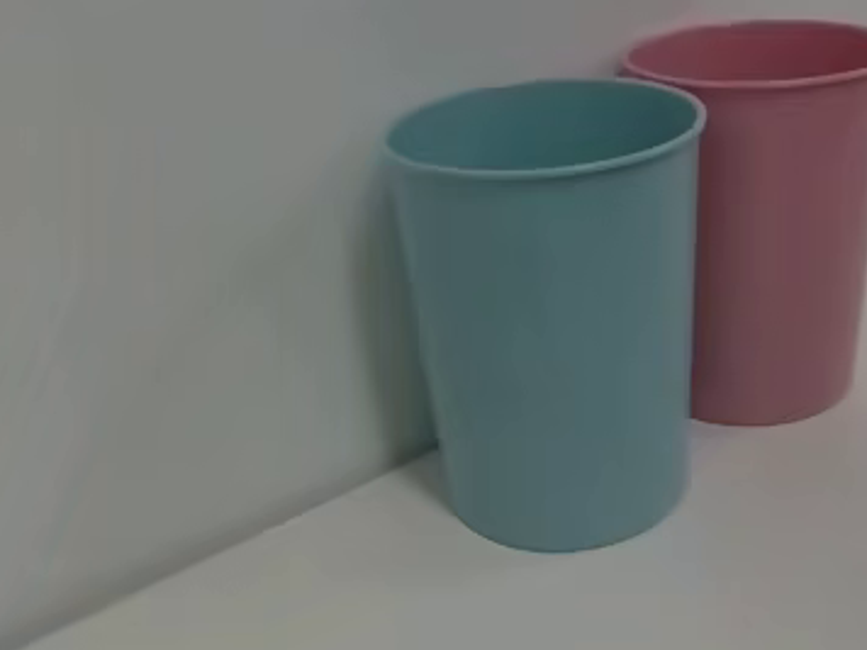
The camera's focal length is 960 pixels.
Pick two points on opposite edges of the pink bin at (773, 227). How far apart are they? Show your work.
Physical size ≈ 27.0 cm
Edge pixels: (758, 20), (758, 427)
Size in the image = 427 - 20 = 407 px
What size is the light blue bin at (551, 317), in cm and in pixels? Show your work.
Physical size ≈ 26.6 cm
Edge pixels: (545, 81), (545, 551)
Size in the image = 551 - 81 = 470 px
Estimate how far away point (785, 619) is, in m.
0.49
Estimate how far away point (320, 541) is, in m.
0.57
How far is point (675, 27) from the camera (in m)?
0.62
